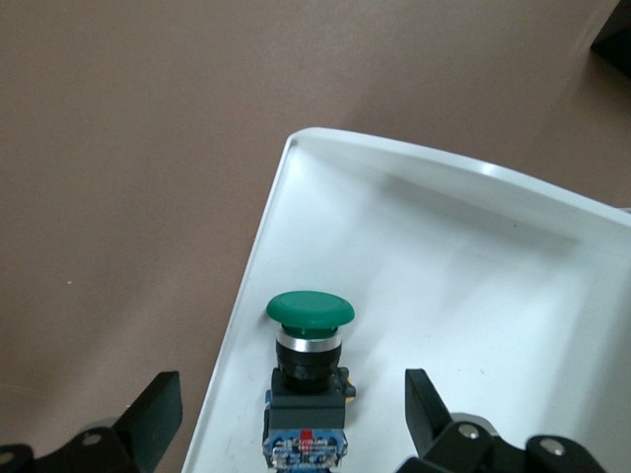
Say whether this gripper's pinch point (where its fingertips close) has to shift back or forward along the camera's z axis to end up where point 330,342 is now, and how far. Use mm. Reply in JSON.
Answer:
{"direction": "forward", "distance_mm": 24}

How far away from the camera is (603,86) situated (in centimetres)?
27.8

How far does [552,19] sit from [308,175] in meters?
0.22

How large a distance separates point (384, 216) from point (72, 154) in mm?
206

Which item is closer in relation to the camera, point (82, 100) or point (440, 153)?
point (440, 153)

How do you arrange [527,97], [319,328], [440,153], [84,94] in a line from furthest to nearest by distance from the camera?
[527,97] > [84,94] > [319,328] > [440,153]

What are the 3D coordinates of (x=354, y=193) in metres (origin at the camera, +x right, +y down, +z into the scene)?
(0.019, -0.024, 0.204)

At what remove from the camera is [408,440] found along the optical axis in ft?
0.73

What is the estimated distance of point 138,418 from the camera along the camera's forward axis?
0.12 meters

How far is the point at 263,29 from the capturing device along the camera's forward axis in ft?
0.83

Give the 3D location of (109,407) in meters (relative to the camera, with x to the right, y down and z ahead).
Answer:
(-0.148, 0.120, 0.268)

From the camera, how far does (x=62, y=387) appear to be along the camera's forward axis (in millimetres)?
264

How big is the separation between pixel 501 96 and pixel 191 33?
0.22m

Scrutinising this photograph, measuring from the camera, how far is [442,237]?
209 mm

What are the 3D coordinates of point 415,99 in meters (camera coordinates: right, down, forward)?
(0.069, -0.098, 0.268)

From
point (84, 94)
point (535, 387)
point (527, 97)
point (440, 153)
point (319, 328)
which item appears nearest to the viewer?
point (440, 153)

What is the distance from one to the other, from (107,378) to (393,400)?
0.20 metres

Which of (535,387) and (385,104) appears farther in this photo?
(385,104)

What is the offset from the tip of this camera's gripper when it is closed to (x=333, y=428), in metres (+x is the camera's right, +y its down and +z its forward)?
(0.019, 0.034, 0.023)

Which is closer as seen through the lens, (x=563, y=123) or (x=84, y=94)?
(x=84, y=94)

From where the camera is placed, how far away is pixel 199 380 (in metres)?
0.27

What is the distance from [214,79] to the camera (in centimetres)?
25.3

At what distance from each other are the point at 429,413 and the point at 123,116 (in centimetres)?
24.9

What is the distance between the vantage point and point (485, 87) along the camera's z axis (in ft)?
0.89

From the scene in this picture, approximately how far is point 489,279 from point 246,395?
15.2 centimetres

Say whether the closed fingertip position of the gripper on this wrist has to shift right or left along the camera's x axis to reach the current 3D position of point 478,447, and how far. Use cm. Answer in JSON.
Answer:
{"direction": "right", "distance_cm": 5.2}

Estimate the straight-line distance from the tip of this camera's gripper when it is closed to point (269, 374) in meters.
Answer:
0.06
